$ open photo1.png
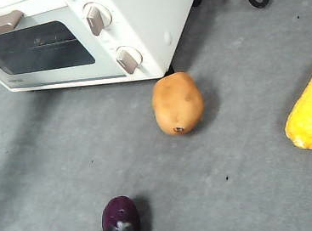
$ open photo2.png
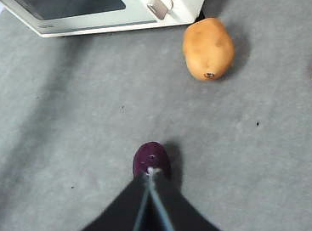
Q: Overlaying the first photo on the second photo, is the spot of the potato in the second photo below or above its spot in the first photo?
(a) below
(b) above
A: b
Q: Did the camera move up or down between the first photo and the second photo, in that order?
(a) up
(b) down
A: b
